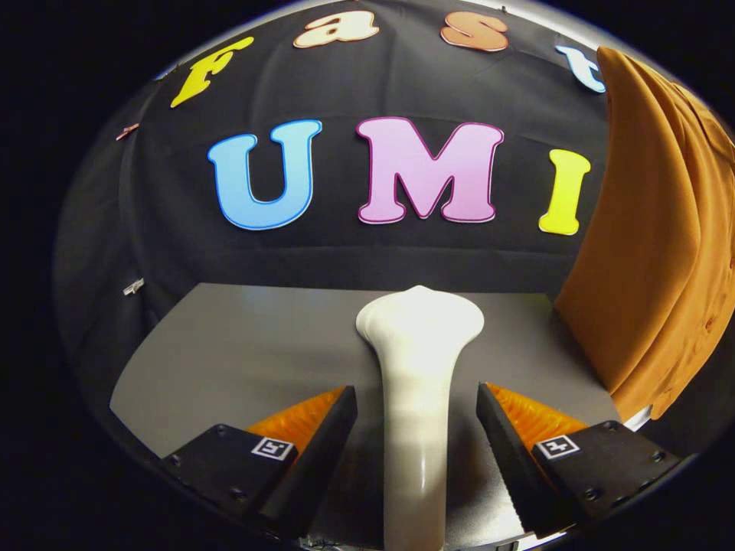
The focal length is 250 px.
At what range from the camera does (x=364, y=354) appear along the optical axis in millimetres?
201

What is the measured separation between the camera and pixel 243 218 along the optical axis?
622mm

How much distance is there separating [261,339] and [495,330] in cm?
22.6

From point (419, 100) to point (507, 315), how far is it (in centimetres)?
57.7

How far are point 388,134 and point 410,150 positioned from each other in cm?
7.1

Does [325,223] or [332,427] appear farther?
[325,223]

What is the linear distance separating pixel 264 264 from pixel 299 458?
700mm

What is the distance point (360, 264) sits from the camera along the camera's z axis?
694 millimetres

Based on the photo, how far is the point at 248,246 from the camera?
66.7cm

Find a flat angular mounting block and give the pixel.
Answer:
[218, 471]

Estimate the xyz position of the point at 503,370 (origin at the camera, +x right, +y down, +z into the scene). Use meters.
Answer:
(0.106, 0.088, 0.165)

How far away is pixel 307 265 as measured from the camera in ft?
2.294

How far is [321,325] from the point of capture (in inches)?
9.41

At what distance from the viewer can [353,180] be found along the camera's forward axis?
571 mm

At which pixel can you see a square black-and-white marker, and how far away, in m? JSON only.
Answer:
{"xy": [273, 448], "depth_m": 0.066}

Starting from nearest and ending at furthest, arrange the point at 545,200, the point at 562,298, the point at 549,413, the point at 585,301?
1. the point at 549,413
2. the point at 585,301
3. the point at 562,298
4. the point at 545,200

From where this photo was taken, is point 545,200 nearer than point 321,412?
No

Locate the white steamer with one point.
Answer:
(417,383)

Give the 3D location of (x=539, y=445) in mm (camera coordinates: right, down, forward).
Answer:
(56, 70, 52)

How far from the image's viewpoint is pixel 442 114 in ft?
1.525
